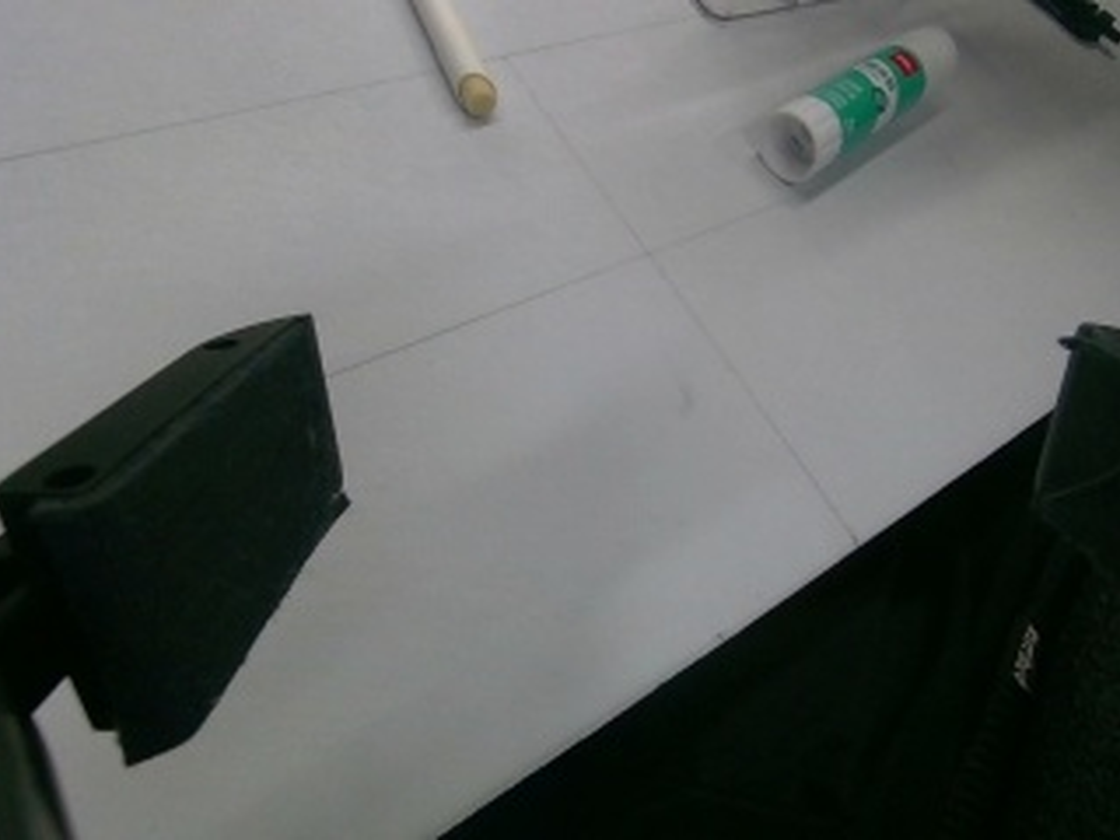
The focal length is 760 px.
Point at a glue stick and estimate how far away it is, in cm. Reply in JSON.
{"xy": [869, 96], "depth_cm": 26.4}
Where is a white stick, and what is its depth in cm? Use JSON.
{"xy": [474, 92], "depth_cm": 23.7}
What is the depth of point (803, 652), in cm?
21.5
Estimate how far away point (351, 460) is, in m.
0.18
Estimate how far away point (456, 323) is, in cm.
20.9
